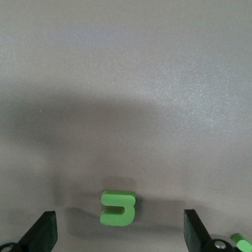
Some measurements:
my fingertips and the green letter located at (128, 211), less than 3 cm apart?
yes
